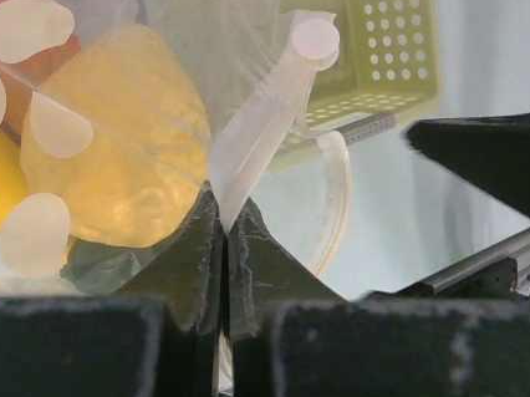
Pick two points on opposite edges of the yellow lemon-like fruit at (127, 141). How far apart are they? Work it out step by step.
Physical size: about 6.0 cm
Edges: (51, 192), (197, 95)
Size in pixels = sqrt((197 - 51)^2 + (192 - 95)^2) = 175 px
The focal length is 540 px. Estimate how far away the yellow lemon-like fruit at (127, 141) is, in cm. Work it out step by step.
Depth = focal length * physical size / size in pixels = 540 * 6.0 / 175 = 18.5 cm
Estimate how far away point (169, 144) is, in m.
0.179
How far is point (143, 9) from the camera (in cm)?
19.9
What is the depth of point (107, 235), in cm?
18.1
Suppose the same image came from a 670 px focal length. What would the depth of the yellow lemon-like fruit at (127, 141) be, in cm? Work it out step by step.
Depth = focal length * physical size / size in pixels = 670 * 6.0 / 175 = 23.0 cm
